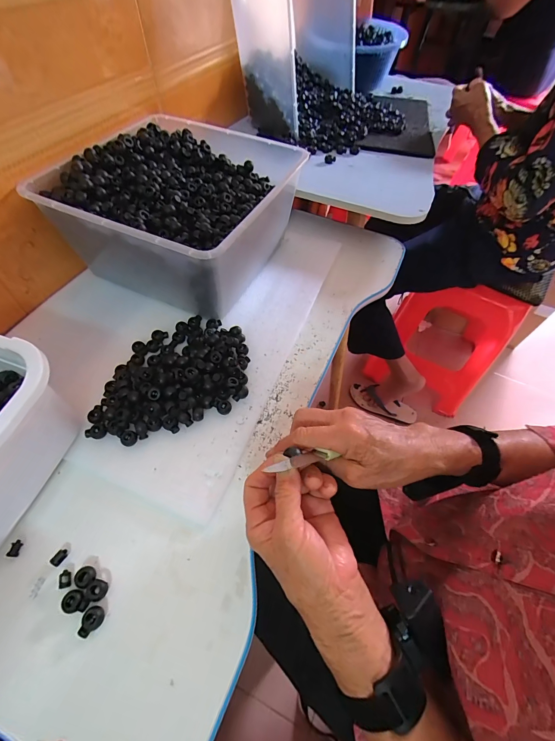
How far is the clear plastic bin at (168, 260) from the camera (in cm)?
50.8
